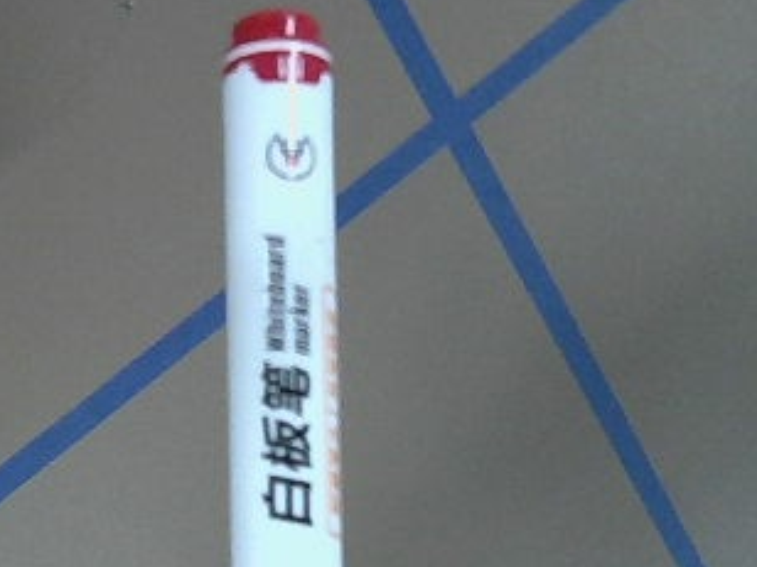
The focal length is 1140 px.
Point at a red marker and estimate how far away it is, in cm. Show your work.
Position in the image: (286, 460)
Edges: (231, 487), (340, 485)
Apparent size = √((340 − 231)² + (487 − 485)²) = 109 px
Actual size ≈ 1.4 cm
Distance = focal length × actual size / apparent size = 1140 × 1.4 / 109 = 14.6 cm
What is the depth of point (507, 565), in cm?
46.0
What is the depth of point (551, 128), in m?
0.394
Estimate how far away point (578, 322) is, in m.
0.427
